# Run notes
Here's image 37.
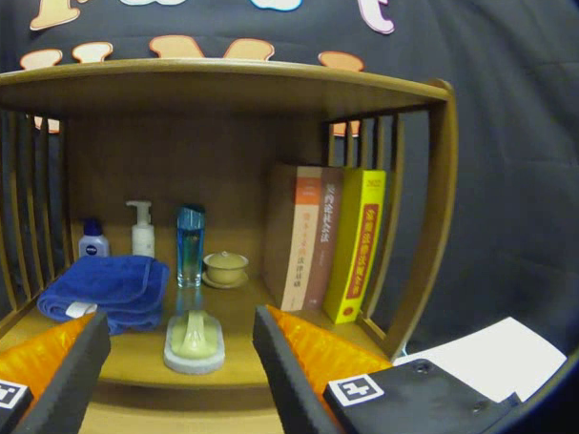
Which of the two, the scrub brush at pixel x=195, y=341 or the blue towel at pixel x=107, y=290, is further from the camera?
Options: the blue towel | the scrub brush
the blue towel
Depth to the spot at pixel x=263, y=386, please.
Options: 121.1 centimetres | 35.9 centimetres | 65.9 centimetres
35.9 centimetres
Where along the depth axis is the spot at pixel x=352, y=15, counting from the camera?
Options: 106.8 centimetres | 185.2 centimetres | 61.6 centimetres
106.8 centimetres
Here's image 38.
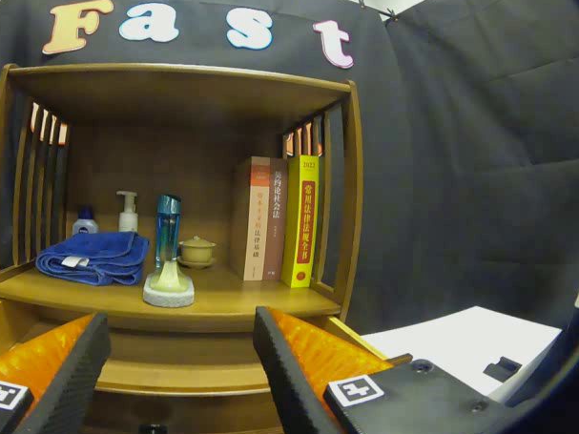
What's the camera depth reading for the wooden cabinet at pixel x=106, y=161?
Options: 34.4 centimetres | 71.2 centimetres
71.2 centimetres
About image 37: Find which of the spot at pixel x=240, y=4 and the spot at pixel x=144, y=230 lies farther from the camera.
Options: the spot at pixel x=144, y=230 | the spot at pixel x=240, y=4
the spot at pixel x=240, y=4
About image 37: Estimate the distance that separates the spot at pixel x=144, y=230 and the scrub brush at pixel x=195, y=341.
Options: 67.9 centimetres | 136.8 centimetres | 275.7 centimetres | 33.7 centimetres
33.7 centimetres
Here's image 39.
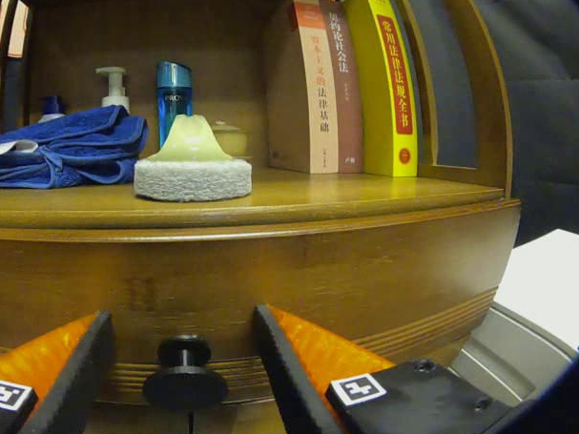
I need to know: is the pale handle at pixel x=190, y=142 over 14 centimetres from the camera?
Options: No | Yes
Yes
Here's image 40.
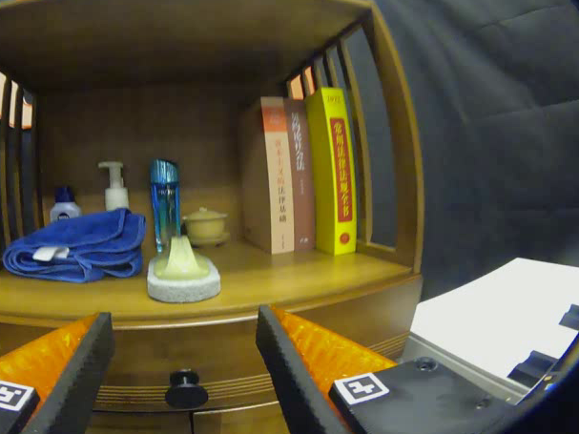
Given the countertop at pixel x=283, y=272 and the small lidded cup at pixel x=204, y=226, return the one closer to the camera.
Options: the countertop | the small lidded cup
the countertop
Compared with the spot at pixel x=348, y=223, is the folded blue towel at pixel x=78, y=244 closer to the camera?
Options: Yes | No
Yes
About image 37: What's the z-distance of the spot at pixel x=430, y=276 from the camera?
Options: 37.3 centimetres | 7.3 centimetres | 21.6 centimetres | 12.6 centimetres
37.3 centimetres
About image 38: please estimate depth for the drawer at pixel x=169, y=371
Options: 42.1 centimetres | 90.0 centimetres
42.1 centimetres
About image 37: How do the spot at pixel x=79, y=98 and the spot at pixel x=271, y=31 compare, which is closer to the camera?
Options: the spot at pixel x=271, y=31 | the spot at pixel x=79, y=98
the spot at pixel x=79, y=98
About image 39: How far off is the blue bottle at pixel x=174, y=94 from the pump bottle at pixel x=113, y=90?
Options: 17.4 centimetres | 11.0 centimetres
11.0 centimetres
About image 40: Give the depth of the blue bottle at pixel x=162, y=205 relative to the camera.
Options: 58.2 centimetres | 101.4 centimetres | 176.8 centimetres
58.2 centimetres
